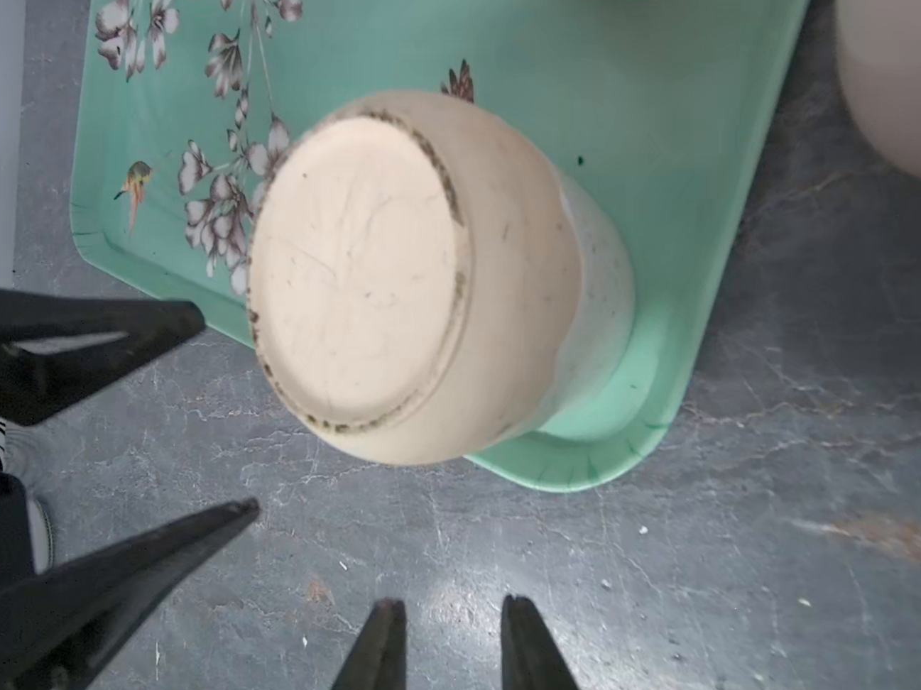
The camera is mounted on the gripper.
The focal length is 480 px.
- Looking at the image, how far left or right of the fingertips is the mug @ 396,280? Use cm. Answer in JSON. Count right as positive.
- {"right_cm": -1.3}
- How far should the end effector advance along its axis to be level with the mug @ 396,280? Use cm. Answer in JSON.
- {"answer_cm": 3.2}
